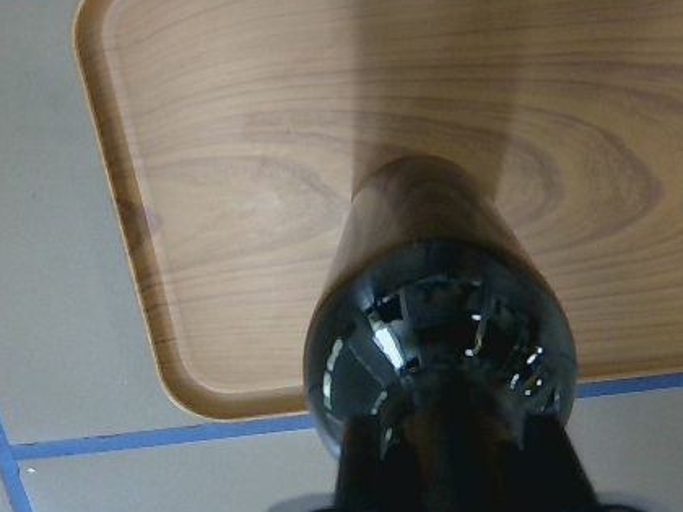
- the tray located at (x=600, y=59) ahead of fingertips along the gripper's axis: 18.3 centimetres.
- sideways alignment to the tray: Right by 7.9 centimetres.
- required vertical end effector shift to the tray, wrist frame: Up by 9.8 centimetres.
